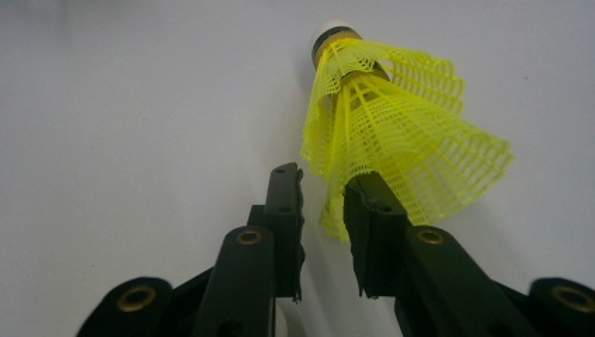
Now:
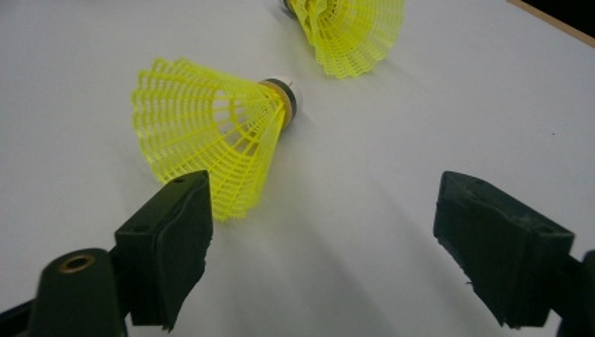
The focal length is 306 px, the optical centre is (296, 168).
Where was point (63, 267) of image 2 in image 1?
on the gripper
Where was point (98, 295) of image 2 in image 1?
on the gripper
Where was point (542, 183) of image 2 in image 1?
out of view
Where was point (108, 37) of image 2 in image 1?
[67, 123]
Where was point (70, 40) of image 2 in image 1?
[20, 128]
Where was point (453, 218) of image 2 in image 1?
on the gripper
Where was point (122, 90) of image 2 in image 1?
[54, 239]
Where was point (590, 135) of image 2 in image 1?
out of view
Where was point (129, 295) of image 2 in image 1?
on the gripper
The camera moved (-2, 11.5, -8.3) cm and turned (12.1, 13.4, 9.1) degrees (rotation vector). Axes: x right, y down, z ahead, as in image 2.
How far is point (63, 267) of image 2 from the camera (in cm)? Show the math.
Match in image 1: it moves with the camera, so can't triangulate
Depth by eye ≈ 5.8 cm
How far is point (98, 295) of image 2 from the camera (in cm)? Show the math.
Match in image 1: it moves with the camera, so can't triangulate
Depth by eye ≈ 5.1 cm
